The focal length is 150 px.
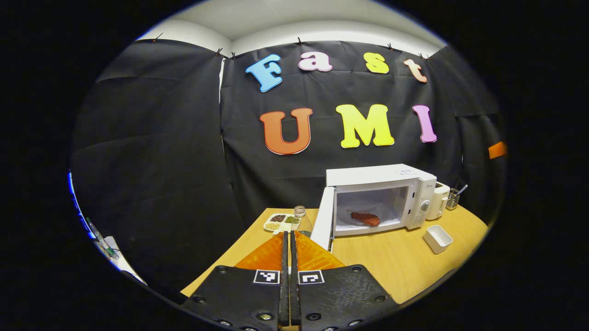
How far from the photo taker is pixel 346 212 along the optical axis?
1.835ft

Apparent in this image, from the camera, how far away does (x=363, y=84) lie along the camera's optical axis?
0.689m

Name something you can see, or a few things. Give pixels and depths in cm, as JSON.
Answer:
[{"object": "microwave", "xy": [382, 197], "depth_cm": 57.7}, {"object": "door", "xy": [322, 220], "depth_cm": 23.2}, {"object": "food", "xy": [366, 218], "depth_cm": 47.0}]

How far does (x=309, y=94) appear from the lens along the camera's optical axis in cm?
75.1

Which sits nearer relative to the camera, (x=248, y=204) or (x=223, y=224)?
(x=223, y=224)

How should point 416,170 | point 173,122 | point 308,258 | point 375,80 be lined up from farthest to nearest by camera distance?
1. point 375,80
2. point 173,122
3. point 416,170
4. point 308,258

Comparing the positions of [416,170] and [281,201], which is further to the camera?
[281,201]

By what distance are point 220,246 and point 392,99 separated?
148.4cm

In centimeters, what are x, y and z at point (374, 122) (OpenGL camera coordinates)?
(46.9, 29.9, -71.7)

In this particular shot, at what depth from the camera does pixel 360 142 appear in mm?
749

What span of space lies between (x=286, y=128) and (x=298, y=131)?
0.225ft

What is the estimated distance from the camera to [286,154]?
80.4 centimetres

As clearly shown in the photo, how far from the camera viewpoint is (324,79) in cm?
72.2

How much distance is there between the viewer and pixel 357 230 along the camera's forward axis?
430mm

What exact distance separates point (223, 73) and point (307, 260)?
1.162m

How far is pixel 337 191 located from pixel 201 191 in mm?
665

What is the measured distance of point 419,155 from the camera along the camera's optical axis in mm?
674

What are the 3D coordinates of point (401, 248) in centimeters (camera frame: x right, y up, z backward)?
(35.1, -29.3, -30.8)
